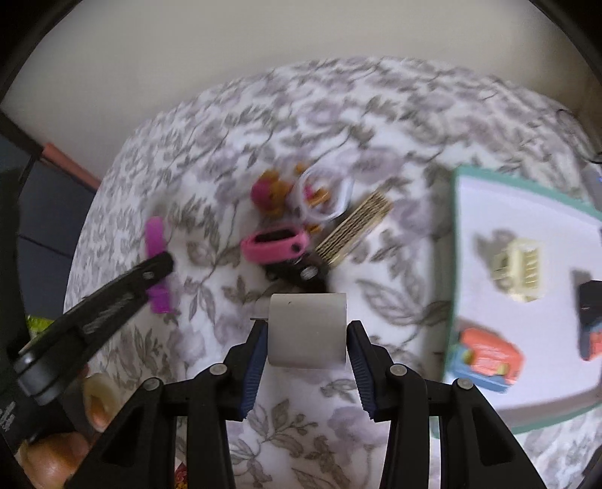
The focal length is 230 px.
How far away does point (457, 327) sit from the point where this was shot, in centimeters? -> 15.6 centimeters.
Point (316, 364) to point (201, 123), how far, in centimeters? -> 45.8 centimeters.
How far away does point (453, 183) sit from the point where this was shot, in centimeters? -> 16.8 centimeters.
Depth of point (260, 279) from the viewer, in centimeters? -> 22.3 centimeters.
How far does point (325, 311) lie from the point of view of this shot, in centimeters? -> 11.3 centimeters.
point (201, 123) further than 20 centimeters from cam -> Yes.
